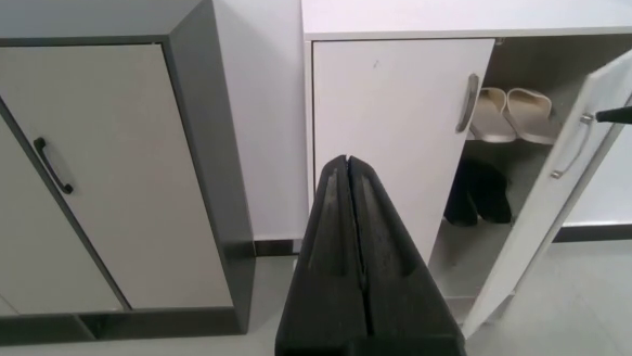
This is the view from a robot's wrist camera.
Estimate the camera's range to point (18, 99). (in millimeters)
486 millimeters
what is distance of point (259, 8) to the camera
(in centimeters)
67.4 centimeters
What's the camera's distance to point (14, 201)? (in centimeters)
60.3 centimeters
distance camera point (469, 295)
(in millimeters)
844 millimeters
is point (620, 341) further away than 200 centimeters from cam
no
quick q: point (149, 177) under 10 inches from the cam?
no
